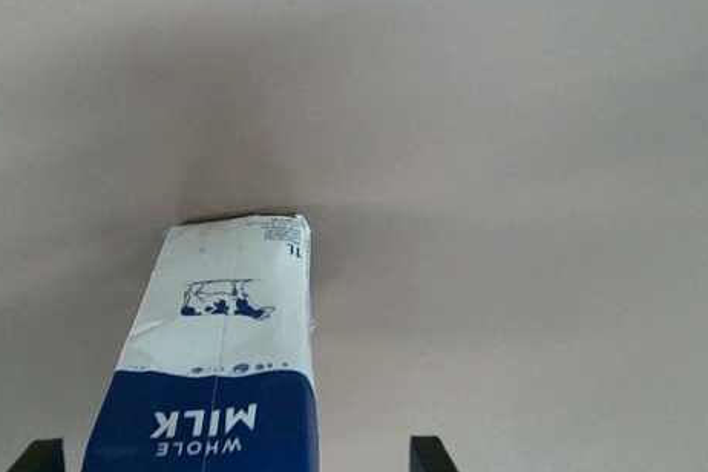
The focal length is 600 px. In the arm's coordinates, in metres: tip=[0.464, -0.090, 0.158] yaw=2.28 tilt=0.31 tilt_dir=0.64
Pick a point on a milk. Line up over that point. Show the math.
Milk: pixel (219, 397)
Going straight down, the gripper lands at: (256, 241)
Gap right in the picture ~ -0.006 m
Gap up in the picture ~ 0.005 m (measured in the arm's xy plane; from this camera angle, the point appears below the landing spot)
Picture right, in the arm's axes = (cos(yaw), sin(yaw)) = (cos(2.28), sin(2.28)) = (-0.651, 0.759)
Picture up, in the arm's axes = (-sin(yaw), cos(yaw)) = (-0.759, -0.651)
Move = gap right * picture right + gap up * picture up = -0.006 * (-0.651, 0.759) + 0.005 * (-0.759, -0.651) = (0.000, -0.008) m
Goal = tip + move = (0.464, -0.090) + (0.000, -0.008) = (0.464, -0.098) m
Distance to move = sqrt(0.000**2 + (-0.008)**2) = 0.008 m
Already lined up (within 0.02 m)? 0.008 < 0.02, so yes
